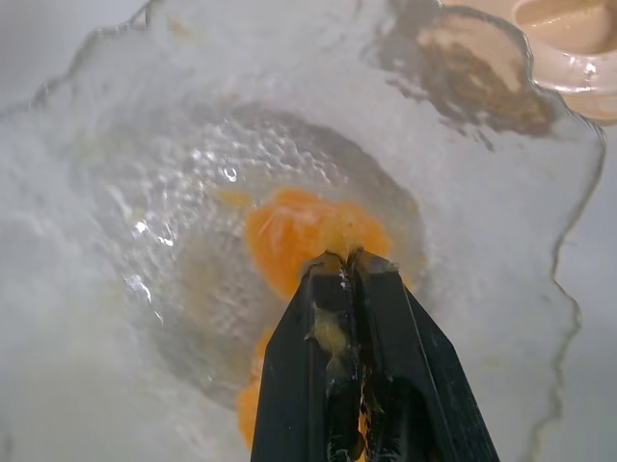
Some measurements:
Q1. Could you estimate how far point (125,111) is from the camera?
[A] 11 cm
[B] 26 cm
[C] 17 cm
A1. [C] 17 cm

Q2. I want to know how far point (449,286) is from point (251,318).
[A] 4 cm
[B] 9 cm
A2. [B] 9 cm

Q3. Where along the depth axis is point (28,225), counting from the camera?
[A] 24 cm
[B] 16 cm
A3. [B] 16 cm

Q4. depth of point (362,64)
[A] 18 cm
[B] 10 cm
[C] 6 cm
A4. [A] 18 cm

